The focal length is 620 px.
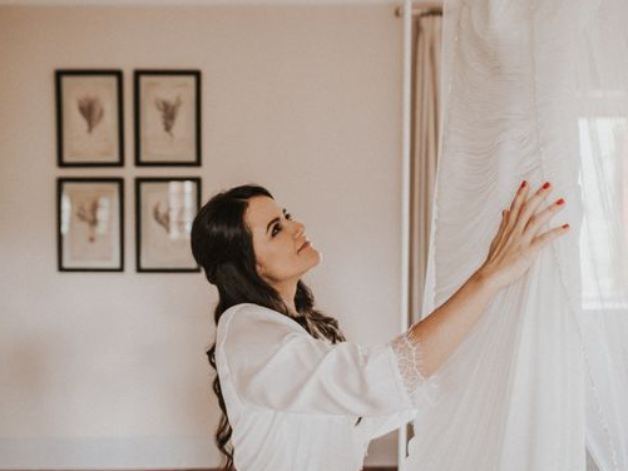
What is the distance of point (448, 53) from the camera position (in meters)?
1.76

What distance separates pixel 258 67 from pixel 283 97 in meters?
0.22

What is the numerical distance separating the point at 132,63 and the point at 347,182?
139 cm

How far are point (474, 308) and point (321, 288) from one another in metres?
2.54

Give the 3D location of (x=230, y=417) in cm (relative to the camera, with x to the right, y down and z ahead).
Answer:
(-17, 38, 130)

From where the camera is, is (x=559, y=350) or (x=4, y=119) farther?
(x=4, y=119)

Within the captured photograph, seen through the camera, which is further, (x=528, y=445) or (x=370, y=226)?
(x=370, y=226)

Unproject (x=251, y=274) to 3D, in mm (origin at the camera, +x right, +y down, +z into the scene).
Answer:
(-139, 88, 1393)

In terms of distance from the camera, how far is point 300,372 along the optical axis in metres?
1.05

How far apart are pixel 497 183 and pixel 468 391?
384mm

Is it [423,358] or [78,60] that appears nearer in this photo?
[423,358]

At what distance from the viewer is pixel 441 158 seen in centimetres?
138

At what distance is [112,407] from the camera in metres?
3.56

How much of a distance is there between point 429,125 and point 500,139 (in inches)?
90.6

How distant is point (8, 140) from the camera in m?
3.57

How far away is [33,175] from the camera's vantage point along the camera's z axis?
3.57 meters

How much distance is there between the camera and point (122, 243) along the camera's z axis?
3563 mm

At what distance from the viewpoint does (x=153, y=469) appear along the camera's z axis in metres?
3.54

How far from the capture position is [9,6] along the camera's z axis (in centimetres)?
356

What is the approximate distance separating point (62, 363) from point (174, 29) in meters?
2.00

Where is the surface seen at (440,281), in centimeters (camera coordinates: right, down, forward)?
(27, 10, 132)
